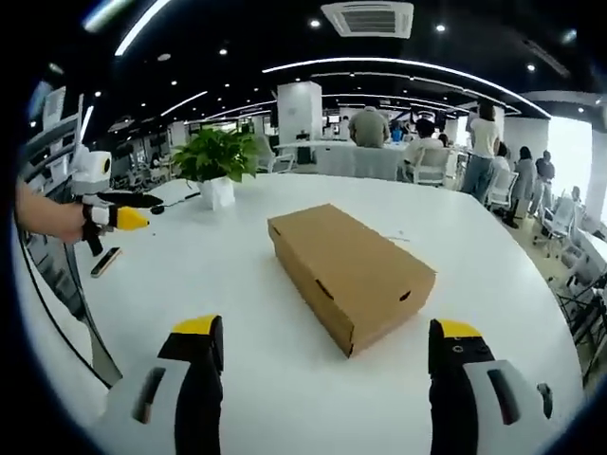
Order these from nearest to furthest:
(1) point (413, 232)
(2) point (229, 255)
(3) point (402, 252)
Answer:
(3) point (402, 252) → (2) point (229, 255) → (1) point (413, 232)

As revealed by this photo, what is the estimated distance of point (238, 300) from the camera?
0.335m

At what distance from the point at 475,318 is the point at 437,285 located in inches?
4.38

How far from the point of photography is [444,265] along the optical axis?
0.398m

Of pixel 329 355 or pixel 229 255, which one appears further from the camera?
pixel 229 255

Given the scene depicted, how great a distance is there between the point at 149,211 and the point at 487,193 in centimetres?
338.0

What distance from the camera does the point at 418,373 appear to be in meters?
0.200

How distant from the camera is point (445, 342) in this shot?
7.1 cm

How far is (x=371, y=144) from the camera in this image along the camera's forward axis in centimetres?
248.8

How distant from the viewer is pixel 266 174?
1.197 m

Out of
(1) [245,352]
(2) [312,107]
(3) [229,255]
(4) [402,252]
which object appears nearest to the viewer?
(1) [245,352]

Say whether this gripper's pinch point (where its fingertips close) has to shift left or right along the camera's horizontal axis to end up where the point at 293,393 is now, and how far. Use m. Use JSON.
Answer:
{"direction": "left", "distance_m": 0.043}

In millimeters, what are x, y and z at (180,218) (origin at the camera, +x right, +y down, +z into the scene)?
(-557, -53, 671)

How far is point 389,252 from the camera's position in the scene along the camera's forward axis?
0.297m

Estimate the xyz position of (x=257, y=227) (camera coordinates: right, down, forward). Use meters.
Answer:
(-0.183, -0.014, 0.585)

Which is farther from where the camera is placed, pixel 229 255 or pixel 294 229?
pixel 229 255

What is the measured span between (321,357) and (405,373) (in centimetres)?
12.2

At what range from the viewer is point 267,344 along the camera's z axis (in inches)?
10.18

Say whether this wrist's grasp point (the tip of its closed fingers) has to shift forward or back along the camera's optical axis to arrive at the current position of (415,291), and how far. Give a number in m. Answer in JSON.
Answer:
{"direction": "forward", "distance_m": 0.107}

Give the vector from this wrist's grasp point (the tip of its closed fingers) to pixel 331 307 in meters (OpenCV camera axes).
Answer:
(0.005, 0.036, 0.101)

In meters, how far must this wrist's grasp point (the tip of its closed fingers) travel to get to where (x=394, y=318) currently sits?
0.154

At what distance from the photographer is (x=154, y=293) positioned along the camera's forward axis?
0.322 m

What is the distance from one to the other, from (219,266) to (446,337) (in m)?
0.454

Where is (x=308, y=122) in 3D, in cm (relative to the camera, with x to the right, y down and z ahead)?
(-25.2, -292.0, 479.5)

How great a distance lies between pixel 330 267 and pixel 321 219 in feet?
0.512

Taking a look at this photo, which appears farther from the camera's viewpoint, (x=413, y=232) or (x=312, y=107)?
(x=312, y=107)

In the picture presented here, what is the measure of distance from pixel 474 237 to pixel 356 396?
583mm
